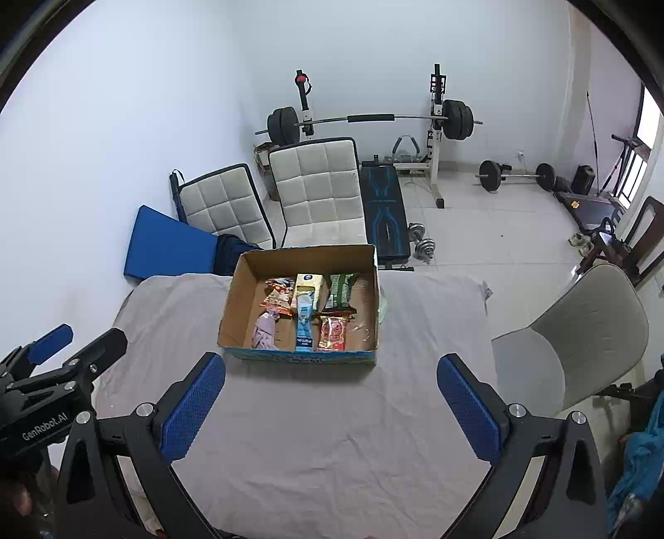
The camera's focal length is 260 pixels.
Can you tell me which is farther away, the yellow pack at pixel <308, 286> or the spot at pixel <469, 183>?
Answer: The spot at pixel <469, 183>.
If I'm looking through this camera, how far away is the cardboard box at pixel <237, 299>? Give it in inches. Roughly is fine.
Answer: About 25 in.
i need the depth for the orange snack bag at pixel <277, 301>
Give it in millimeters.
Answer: About 678 mm.
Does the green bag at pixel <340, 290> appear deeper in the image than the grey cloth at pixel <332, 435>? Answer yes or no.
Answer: Yes.
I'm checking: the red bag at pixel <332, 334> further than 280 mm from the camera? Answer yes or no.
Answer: Yes.
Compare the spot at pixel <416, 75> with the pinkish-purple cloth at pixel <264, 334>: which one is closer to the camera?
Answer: The pinkish-purple cloth at pixel <264, 334>.
